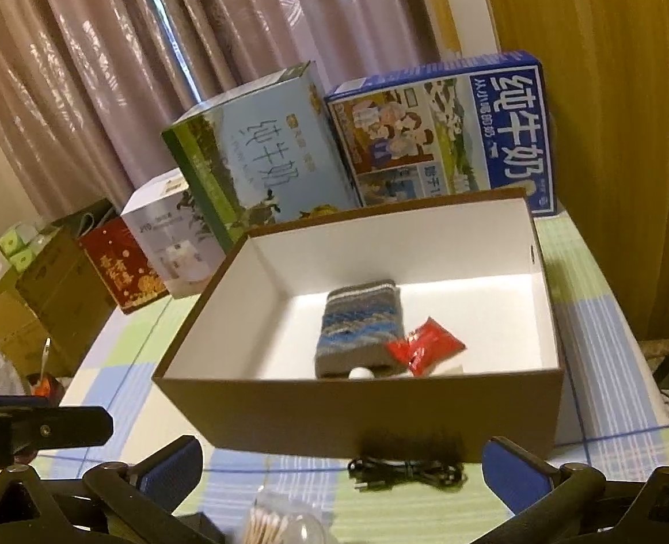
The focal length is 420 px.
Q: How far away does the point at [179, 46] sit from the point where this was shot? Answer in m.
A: It's roughly 1.274 m from the lens.
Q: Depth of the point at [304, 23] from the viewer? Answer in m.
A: Somewhere near 1.213 m.
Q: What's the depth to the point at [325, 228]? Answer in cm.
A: Maybe 51.4 cm.
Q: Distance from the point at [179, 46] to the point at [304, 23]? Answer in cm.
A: That's roughly 43.1 cm.
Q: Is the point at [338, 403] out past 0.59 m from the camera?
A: No.
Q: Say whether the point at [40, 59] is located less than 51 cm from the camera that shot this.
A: No.
